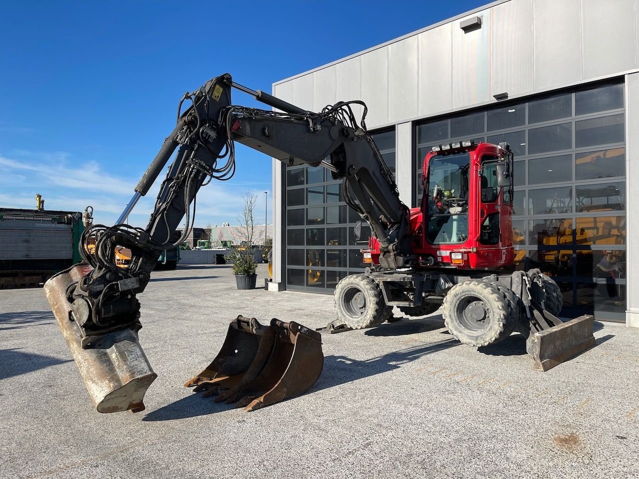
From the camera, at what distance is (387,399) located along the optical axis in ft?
15.6

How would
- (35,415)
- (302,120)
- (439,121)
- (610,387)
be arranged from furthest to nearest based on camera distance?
(439,121) > (302,120) > (610,387) > (35,415)

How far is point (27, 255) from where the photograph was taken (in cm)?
1836

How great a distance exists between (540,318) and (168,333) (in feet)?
20.2

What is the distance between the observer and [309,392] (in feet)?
16.4

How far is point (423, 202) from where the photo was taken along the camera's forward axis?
8.21 meters

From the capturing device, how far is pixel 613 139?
30.0 ft

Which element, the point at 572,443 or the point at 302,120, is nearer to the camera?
the point at 572,443

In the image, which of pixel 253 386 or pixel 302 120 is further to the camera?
pixel 302 120

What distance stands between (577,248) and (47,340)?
1009 centimetres

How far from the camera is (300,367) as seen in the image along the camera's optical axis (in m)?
4.91

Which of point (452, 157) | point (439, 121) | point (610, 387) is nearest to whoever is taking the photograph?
point (610, 387)

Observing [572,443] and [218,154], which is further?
[218,154]

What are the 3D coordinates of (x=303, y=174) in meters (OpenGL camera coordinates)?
(-0.52, 2.08, -14.89)

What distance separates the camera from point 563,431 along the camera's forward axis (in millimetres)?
3941

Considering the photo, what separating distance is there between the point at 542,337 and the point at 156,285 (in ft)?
54.2

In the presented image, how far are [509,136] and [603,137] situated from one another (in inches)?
74.3

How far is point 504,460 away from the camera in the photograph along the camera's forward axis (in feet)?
11.2

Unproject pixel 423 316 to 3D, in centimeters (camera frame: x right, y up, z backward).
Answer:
(231, -171, -1027)

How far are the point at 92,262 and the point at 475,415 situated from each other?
12.6 feet

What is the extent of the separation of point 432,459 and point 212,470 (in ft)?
5.25

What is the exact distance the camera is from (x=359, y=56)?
13156mm

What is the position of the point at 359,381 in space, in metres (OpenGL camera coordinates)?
(0.46, -1.65, -5.36)
